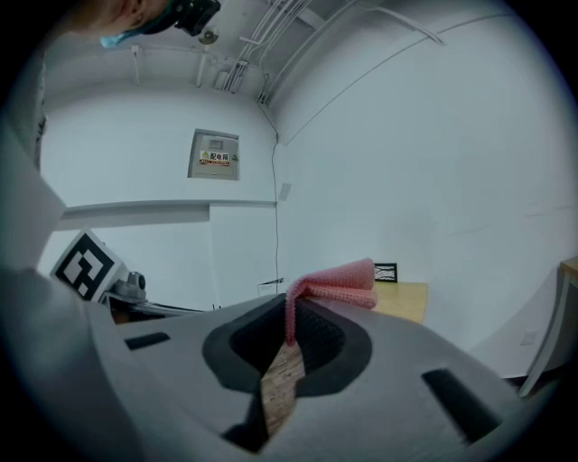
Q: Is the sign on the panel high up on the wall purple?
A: No, it's yellow and white.
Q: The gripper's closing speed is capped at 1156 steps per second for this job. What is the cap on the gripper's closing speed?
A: The closing speed is capped at 1156 steps per second.
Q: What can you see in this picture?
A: A wide-angle view from a gripper shows it holding a folded piece of fabric in a white-walled room, with pipes along the ceiling and a black-and-white marker on the left.
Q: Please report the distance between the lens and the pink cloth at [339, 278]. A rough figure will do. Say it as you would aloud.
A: ten centimetres
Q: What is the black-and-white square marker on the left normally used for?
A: Helping cameras track position
